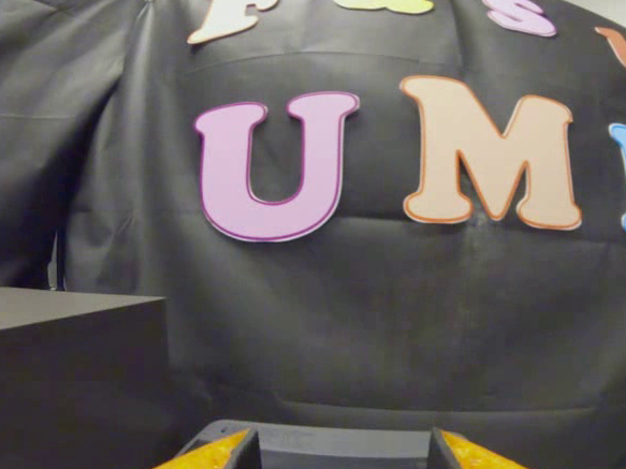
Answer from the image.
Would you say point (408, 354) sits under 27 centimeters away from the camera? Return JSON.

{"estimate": false}

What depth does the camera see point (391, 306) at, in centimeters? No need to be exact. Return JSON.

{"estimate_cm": 55}

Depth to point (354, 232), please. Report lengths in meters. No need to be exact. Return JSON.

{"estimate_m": 0.57}

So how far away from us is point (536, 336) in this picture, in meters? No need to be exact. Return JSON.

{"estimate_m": 0.50}

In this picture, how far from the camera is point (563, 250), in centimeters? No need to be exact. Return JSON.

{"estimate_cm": 50}

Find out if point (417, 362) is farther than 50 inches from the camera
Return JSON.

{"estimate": false}

